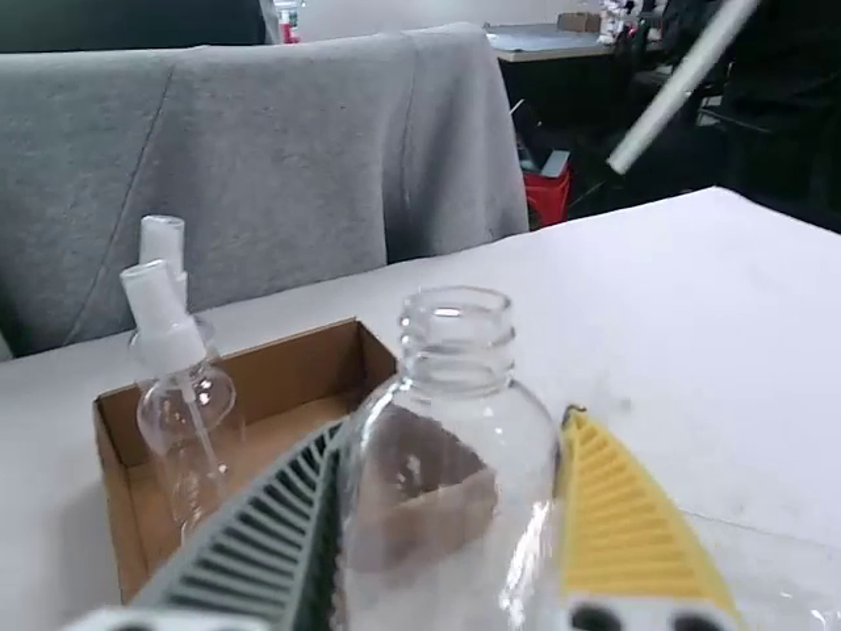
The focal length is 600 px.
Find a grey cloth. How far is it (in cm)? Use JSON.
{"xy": [313, 163], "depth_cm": 48.9}
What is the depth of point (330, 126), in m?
0.480
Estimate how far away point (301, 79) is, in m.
0.451
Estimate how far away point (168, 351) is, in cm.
22.6
